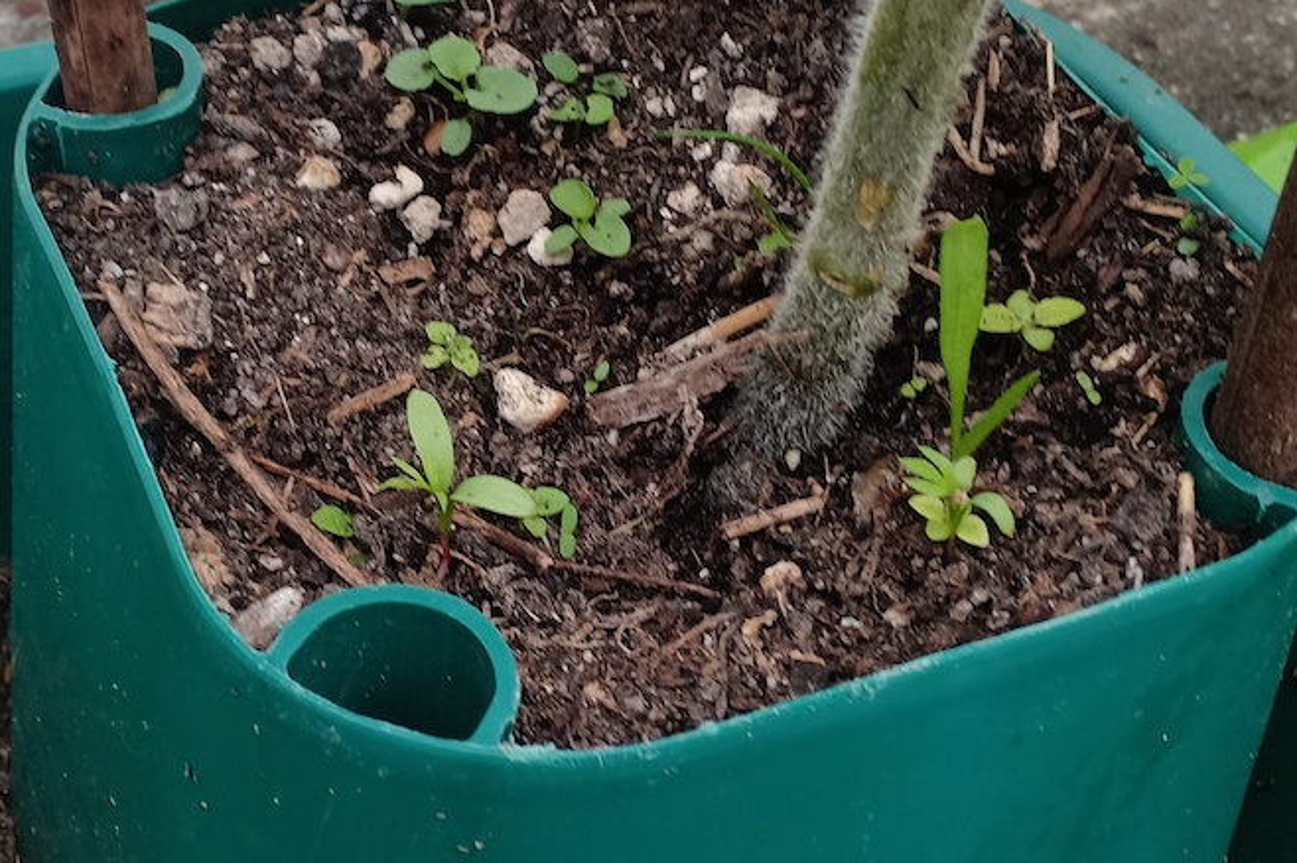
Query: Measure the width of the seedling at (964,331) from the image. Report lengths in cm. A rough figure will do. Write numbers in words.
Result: two centimetres
